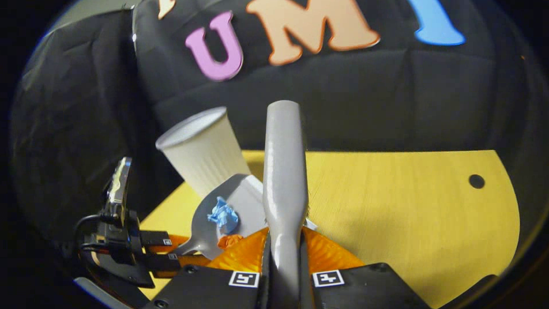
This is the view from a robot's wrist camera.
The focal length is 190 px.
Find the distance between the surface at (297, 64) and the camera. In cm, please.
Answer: 48.1 cm
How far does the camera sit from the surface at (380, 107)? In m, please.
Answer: 0.462 m
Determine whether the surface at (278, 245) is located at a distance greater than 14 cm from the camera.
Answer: no
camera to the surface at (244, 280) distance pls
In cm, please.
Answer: 6.3 cm
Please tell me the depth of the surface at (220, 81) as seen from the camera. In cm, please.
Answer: 61.1 cm
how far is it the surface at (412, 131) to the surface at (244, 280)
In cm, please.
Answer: 60.3 cm
